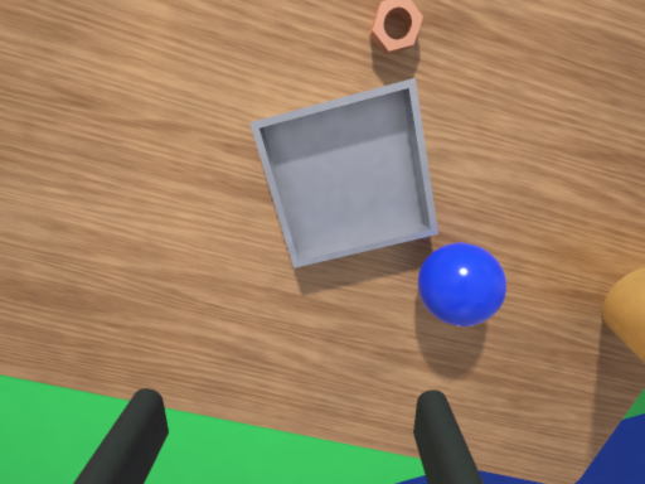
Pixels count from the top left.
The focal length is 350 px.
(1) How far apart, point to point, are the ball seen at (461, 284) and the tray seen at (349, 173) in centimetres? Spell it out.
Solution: Ten centimetres.
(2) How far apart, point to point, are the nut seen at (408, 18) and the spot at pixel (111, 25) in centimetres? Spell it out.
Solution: Eighteen centimetres.
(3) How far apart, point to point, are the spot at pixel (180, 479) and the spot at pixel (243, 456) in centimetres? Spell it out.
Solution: Seven centimetres.
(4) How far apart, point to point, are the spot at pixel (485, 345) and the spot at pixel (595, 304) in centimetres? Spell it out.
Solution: Nine centimetres.
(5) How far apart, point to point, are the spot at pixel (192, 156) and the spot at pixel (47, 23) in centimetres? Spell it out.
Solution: Eleven centimetres.
